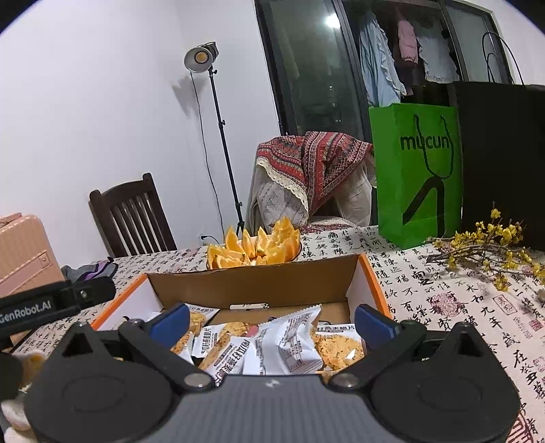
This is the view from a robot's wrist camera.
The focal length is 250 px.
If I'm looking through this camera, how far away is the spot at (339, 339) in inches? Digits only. 7.6
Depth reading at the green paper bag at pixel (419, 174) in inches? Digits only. 15.1
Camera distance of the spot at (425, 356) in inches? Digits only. 2.9
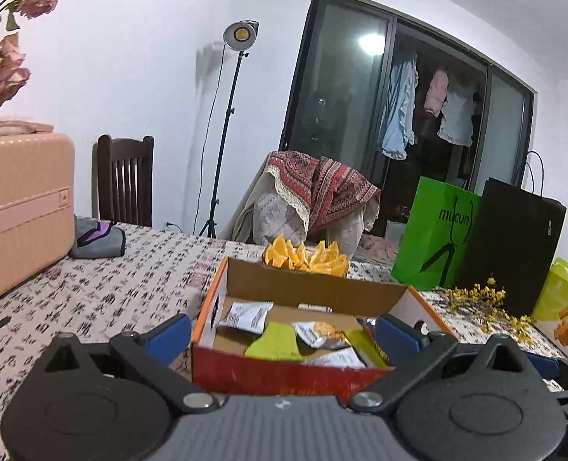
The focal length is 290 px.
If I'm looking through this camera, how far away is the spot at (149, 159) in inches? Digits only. 42.2
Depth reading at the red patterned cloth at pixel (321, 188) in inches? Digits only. 46.6
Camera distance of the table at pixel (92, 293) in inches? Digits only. 14.7
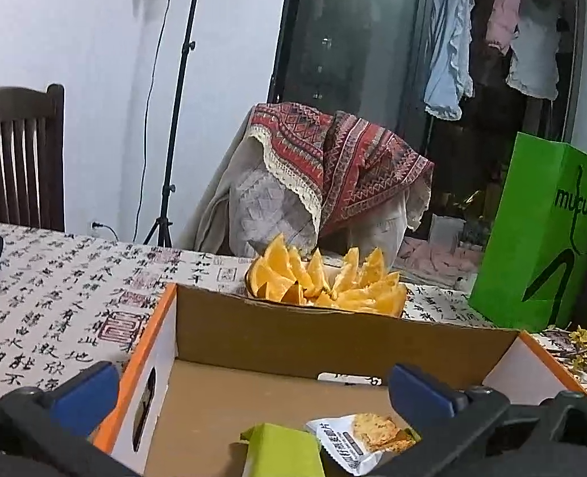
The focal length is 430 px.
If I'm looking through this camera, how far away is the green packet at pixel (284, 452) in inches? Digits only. 8.5
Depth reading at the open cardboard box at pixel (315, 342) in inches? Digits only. 13.4
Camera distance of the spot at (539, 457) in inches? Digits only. 2.3
